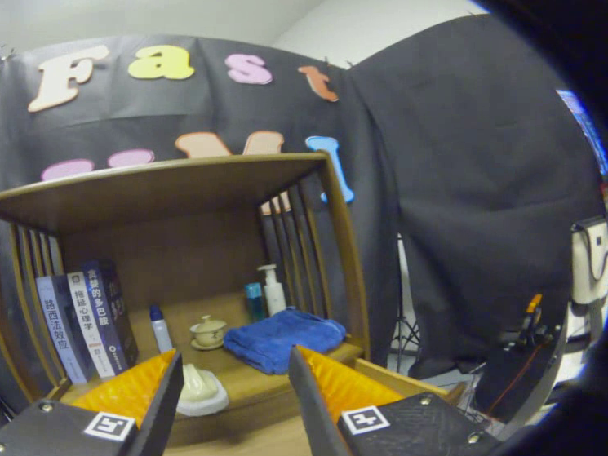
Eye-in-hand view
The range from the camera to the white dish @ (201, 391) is 10.2 inches.
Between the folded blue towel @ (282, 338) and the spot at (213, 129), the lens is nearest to the folded blue towel @ (282, 338).
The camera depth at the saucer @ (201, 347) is 19.5 inches.
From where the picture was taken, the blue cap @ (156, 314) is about 18.7 inches away.
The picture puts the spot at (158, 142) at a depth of 24.9 inches.
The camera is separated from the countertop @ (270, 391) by 12.8 inches.
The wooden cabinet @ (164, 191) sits 16.3 inches from the camera.
